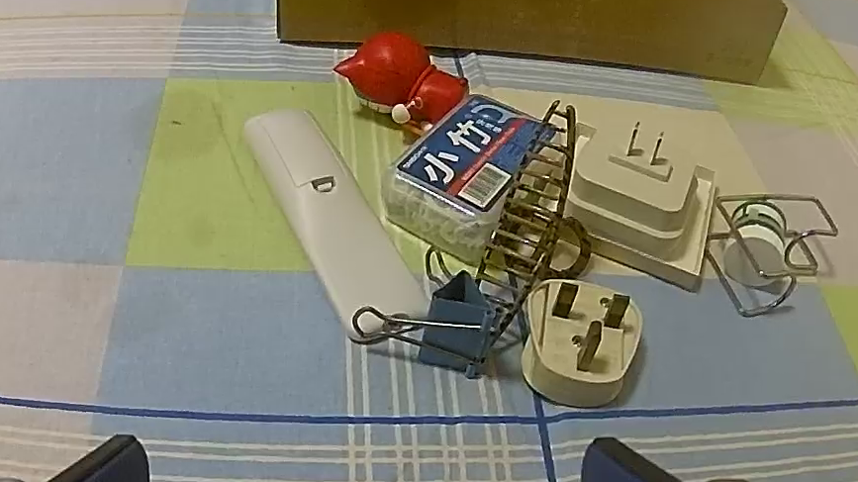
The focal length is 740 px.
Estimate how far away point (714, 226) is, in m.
0.361
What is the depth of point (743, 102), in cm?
44.6
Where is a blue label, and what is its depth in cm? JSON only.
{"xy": [466, 161], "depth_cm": 33.7}
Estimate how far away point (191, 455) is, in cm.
26.1
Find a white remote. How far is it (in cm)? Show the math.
Position in the image: (350, 250)
Endpoints: (297, 238), (366, 202)
Span in pixels = √((366 − 297)² + (238 − 202)²) = 78 px
Physical span ≈ 3.6 cm
Depth = focal length × physical span ÷ span in pixels = 740 × 3.6 ÷ 78 = 34.2 cm
